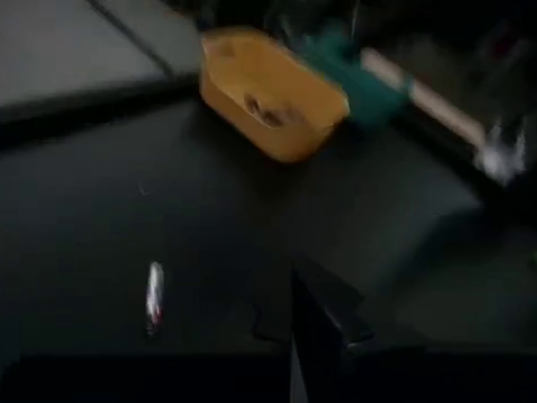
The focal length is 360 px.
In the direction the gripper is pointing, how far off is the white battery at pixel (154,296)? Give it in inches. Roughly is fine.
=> Around 4 inches forward.
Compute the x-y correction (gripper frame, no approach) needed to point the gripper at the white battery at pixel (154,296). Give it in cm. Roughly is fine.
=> Move 8 centimeters left and 8 centimeters down.
